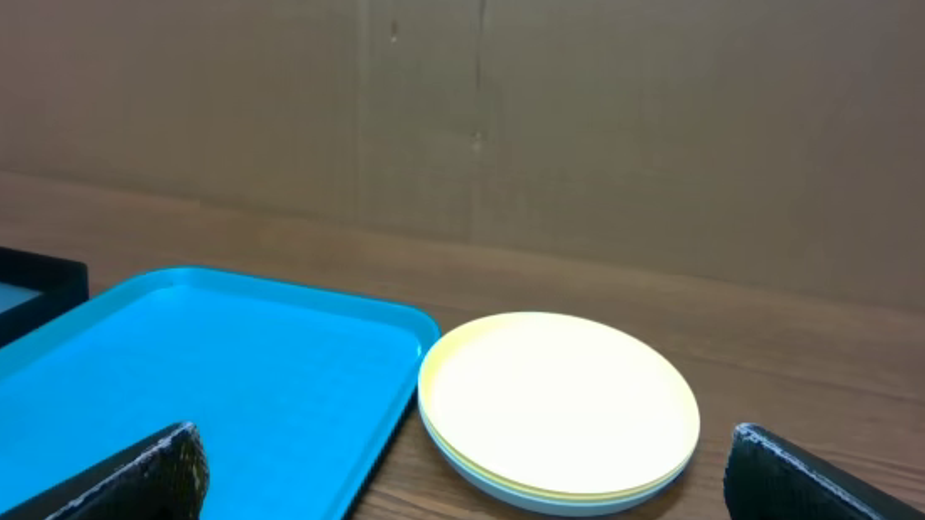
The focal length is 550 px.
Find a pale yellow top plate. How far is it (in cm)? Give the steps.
Location: (556, 400)
Edges: (424, 367), (696, 441)
Size in the image = sqrt((696 - 424)^2 + (441 - 367)^2) = 282 px
Actual size ≈ 18.0 cm
Depth = focal length * actual size / size in the image = 550 * 18.0 / 282 = 35.1 cm
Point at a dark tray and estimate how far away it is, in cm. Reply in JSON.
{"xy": [4, 289], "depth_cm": 49.4}
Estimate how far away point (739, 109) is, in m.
0.53
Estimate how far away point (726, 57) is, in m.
0.52
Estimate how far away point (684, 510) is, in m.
0.31
